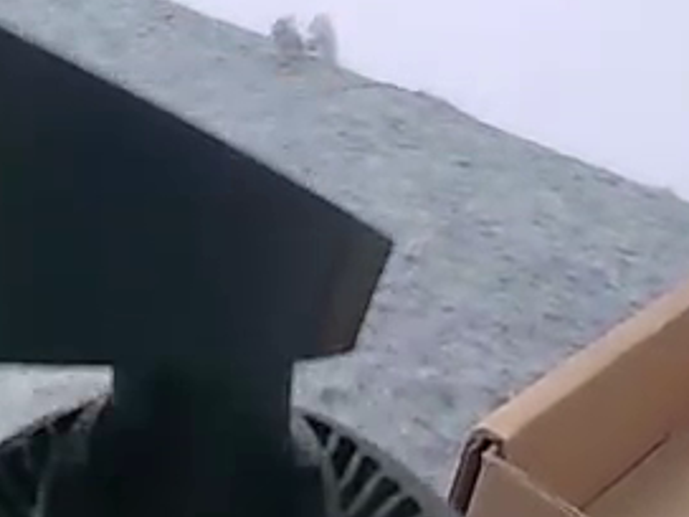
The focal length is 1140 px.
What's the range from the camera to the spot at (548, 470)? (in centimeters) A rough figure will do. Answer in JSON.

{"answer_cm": 22}

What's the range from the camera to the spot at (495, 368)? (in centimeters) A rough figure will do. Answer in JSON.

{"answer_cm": 30}

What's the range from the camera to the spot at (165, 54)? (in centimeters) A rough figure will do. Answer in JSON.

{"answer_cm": 47}

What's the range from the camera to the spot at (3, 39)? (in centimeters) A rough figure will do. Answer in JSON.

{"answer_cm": 7}

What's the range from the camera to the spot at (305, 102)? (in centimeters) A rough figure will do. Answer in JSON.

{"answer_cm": 45}

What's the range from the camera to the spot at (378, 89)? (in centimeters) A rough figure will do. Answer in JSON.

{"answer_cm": 48}

